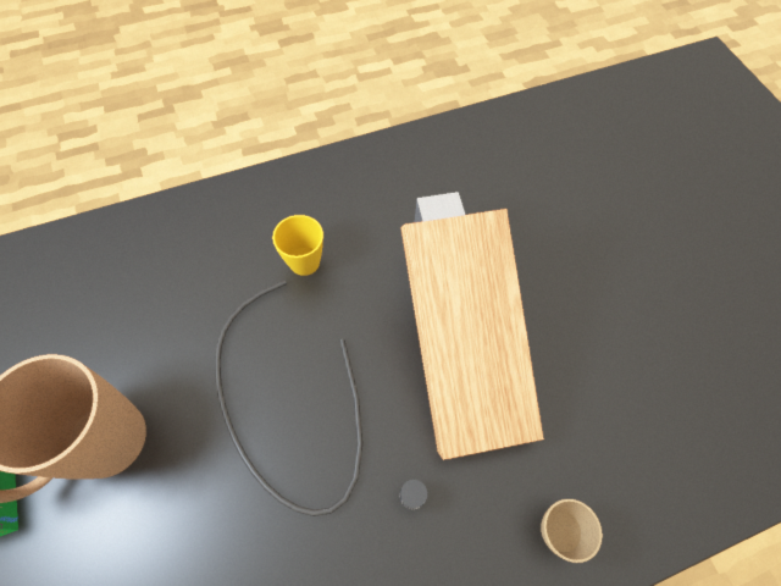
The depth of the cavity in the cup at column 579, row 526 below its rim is 1 inch.
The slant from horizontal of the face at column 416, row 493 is 0°.
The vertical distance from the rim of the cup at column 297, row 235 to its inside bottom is 2 inches.
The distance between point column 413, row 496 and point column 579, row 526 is 6 inches.
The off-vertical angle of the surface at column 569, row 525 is 89°.
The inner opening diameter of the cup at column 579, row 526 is 2 inches.
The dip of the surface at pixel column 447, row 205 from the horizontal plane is 0°.
